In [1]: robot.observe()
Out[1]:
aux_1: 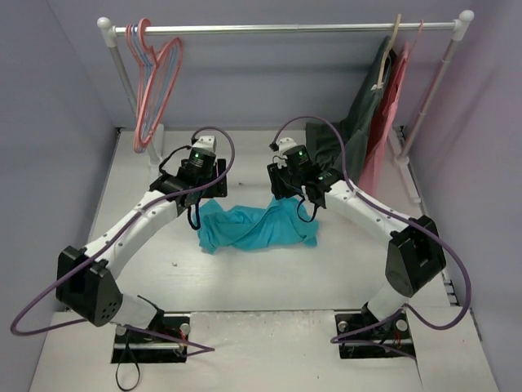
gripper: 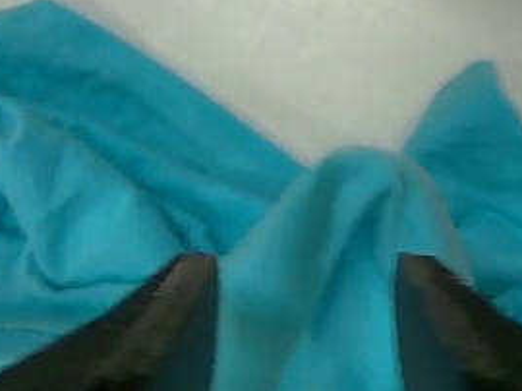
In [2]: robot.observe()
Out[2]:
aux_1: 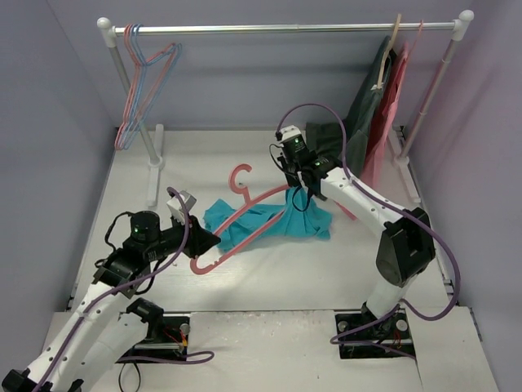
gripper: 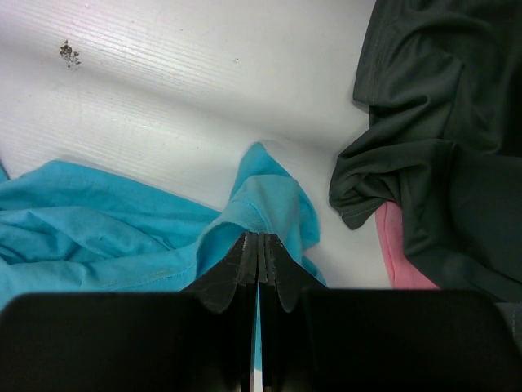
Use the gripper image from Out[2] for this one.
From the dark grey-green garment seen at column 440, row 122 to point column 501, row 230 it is 10.8 cm.
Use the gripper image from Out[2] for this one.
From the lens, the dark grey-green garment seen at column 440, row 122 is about 28.1 cm away.
